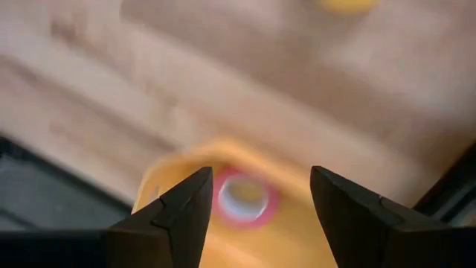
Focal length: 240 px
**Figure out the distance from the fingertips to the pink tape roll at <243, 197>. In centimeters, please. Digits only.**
13.5

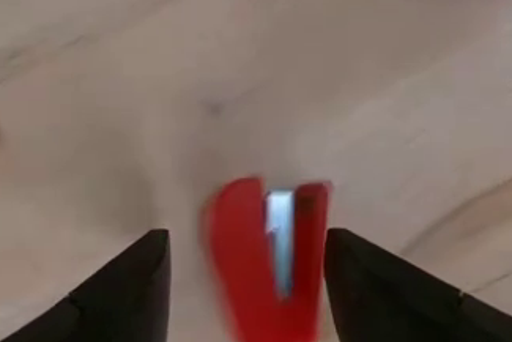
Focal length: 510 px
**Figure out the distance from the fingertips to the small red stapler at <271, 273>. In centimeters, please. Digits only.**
0.8

